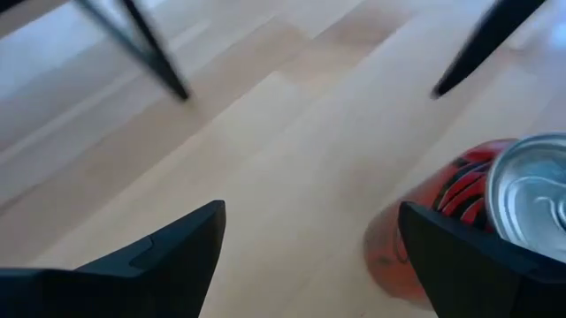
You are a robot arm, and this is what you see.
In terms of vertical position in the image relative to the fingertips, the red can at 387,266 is further down.
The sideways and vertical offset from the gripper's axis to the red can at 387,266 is 5.9 centimeters to the right and 7.7 centimeters down.
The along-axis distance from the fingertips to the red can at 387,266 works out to 6.1 centimeters.
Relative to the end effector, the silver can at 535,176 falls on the right.
